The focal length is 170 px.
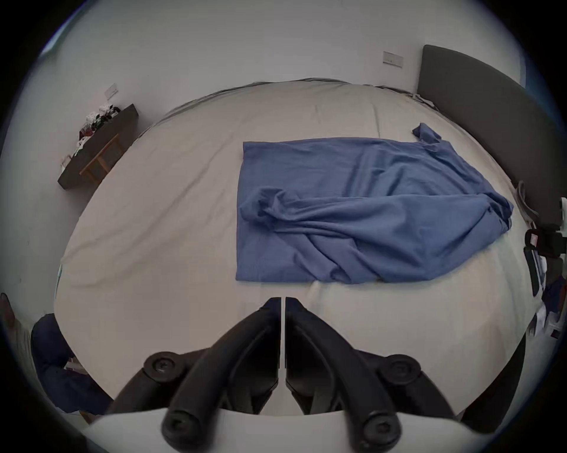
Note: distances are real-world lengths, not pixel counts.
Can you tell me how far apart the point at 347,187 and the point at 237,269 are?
19.8 centimetres

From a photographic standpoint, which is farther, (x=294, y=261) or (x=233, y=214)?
(x=233, y=214)

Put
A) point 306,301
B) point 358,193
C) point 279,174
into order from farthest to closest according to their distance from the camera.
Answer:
point 279,174 > point 358,193 > point 306,301

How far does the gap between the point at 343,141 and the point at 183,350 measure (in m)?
0.450

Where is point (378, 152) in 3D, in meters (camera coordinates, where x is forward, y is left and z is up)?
(0.288, -0.194, 0.155)

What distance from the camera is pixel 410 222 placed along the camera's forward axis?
0.657 feet

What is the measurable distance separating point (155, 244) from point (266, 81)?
118.3 centimetres

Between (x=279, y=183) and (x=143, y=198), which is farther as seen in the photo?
(x=143, y=198)

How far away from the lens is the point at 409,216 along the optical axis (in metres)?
0.204

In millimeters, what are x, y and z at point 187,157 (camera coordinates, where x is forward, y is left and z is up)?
(369, 252, 184)

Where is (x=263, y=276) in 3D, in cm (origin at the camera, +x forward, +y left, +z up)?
(18.6, 2.3, -5.6)

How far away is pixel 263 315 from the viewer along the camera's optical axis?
0.271 ft

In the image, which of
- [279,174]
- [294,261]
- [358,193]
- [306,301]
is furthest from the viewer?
[279,174]

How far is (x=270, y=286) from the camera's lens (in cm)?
18.1

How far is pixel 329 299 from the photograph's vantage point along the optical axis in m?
0.164

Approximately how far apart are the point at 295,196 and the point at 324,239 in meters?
0.078

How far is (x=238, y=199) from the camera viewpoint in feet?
0.845

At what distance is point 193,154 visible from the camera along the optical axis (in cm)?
36.9

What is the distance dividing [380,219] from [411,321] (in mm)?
135

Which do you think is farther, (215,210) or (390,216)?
(215,210)

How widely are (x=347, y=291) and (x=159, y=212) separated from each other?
34.1 cm

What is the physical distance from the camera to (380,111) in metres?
0.455

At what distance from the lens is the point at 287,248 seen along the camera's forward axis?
0.660 feet
